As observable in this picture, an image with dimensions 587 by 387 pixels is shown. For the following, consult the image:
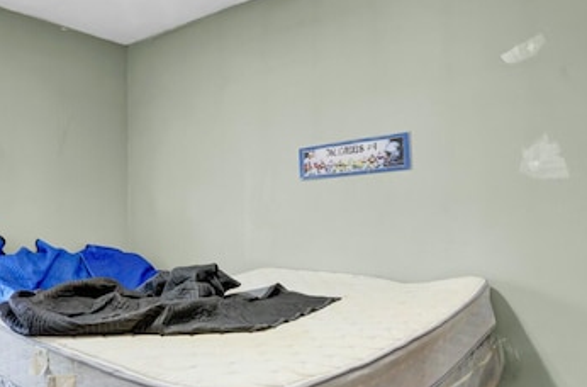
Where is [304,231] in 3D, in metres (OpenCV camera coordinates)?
(0.05, 0.25, 3.27)

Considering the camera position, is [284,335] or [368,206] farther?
[368,206]

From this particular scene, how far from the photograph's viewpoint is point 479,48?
284 cm

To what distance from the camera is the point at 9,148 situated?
130 inches

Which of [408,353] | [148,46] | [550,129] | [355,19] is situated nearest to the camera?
[408,353]

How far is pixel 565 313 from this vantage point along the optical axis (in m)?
2.58

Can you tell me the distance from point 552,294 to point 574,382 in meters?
0.42

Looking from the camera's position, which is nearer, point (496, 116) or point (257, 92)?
point (496, 116)

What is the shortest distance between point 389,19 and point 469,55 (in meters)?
0.50

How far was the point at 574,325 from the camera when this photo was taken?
8.43 feet

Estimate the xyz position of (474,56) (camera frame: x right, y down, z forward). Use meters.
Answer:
(0.88, -0.67, 2.85)

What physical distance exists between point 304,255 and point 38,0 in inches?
96.5

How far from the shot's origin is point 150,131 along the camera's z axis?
4054 mm

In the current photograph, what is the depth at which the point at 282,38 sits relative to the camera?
3431 millimetres

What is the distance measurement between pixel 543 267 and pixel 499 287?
21 centimetres

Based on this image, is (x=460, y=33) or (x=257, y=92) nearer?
(x=460, y=33)

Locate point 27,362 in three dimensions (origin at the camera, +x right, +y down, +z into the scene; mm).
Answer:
(-890, 566, 1525)

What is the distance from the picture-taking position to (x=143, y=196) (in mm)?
4059

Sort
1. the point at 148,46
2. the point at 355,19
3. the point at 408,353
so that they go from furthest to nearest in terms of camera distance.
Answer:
the point at 148,46, the point at 355,19, the point at 408,353

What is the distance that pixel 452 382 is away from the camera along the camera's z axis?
6.74ft

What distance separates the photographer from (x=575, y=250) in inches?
101

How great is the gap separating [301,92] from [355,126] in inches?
17.6

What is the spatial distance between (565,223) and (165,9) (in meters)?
2.76
